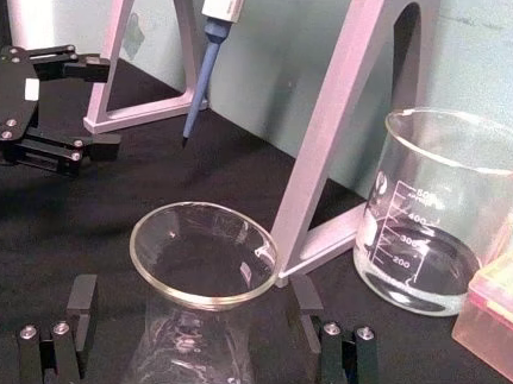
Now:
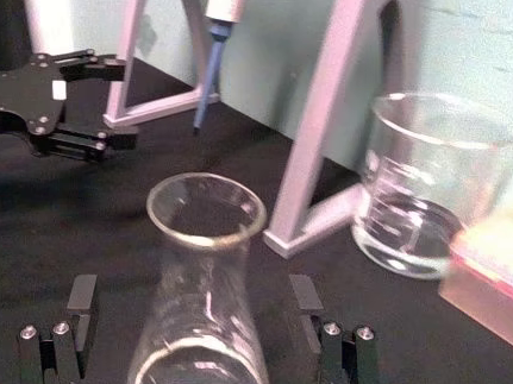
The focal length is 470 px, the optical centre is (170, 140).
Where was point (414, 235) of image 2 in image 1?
[422, 267]
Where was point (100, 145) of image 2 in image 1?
[76, 155]
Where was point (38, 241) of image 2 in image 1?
[2, 260]
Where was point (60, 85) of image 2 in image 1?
[33, 83]
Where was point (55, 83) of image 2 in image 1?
[28, 82]
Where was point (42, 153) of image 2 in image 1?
[8, 162]
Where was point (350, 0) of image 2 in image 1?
[367, 1]
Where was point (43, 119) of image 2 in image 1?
[11, 122]
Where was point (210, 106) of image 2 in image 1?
[200, 113]
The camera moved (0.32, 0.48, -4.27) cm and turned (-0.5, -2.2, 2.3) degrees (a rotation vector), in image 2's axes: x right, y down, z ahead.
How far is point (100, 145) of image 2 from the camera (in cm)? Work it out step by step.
In image 1: (76, 155)
Lens distortion: small
With the camera's turn undone = (76, 155) rotated by (0.5, 2.2, -2.3) degrees = (95, 154)
Shift in y = 154 − 145 = 9 px, too small to triangulate
Depth ≈ 32.7 cm
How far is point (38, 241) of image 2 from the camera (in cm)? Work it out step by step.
In image 1: (2, 260)
Lens distortion: small
With the camera's turn undone = (2, 260) rotated by (0.5, 2.2, -2.3) degrees = (27, 260)
Shift in y = 260 − 241 = 19 px
Pixels from centre = 260 − 140 = 120 px
Depth = (focal length × move down − pixels from centre × move ahead) / shift = (470 × 0.48 − 120 × (-4.27)) / 19 = (225.6 − (-512.4)) / 19 = 738 / 19 = 38.8 cm
